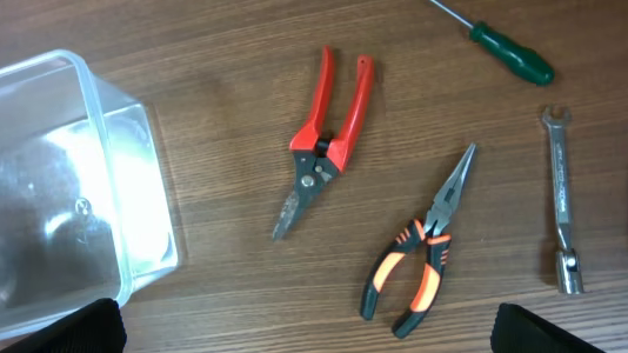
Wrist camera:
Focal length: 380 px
est. distance the spot at (534, 226) to the spot at (625, 281) (m): 0.078
the spot at (59, 6) to the spot at (189, 84) straight line (m): 0.164
the spot at (625, 281) depth (from camera) (m): 0.298
point-to-point distance the spot at (205, 12)–the spot at (171, 222) (m): 0.198
depth at the spot at (189, 84) (m): 0.351
